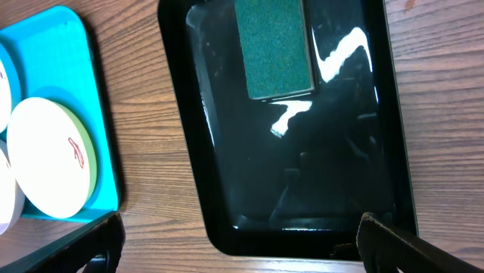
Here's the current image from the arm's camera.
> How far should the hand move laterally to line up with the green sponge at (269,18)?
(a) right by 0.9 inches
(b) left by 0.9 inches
a
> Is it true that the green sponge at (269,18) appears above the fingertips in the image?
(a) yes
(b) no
a
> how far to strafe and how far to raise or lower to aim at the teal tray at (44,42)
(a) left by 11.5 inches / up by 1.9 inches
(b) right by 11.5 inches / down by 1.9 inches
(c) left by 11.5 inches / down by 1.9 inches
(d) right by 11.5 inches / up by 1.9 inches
a
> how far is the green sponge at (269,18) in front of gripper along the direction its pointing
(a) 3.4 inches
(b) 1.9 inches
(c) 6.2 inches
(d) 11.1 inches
c
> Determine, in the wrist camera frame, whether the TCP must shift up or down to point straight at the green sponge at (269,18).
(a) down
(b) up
b
